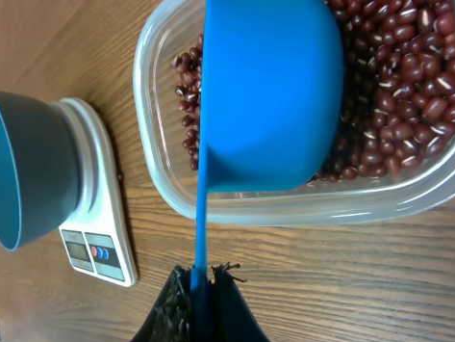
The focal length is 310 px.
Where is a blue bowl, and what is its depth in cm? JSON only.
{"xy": [23, 147], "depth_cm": 26.5}
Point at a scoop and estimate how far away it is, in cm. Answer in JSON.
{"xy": [273, 49], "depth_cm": 10.8}
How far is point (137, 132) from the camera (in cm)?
31.4
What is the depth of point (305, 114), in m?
0.110
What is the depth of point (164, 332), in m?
0.058
